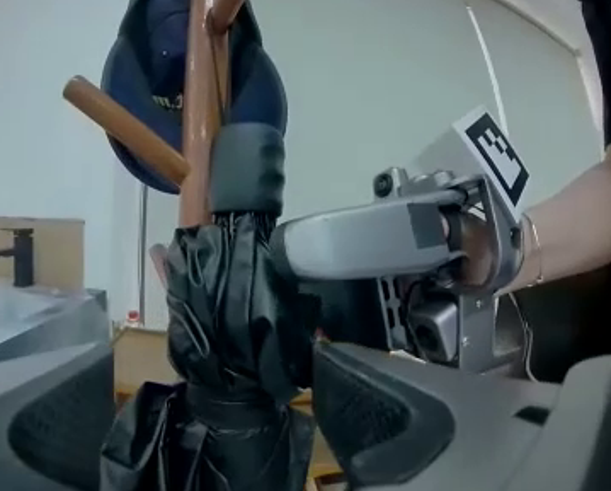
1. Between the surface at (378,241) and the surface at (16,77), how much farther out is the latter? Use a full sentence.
With the surface at (378,241) set to zero depth, the surface at (16,77) sits at 31.8 cm.
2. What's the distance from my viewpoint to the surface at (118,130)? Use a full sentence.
Looking through the camera, the surface at (118,130) is about 11.3 cm away.
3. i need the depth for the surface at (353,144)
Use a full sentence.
From where the picture was taken, the surface at (353,144) is about 111.3 cm away.
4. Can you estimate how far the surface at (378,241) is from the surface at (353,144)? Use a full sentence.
distance from the surface at (353,144) to the surface at (378,241) is roughly 109.7 cm
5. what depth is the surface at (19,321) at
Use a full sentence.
The depth at the surface at (19,321) is 28.5 cm.
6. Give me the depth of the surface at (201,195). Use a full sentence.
The camera's distance to the surface at (201,195) comes out to 15.1 cm.
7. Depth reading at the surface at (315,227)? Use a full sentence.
From the viewpoint of this photo, the surface at (315,227) is 11.4 cm away.
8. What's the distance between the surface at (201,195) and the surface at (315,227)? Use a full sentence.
The straight-line distance between the surface at (201,195) and the surface at (315,227) is 8.2 cm.
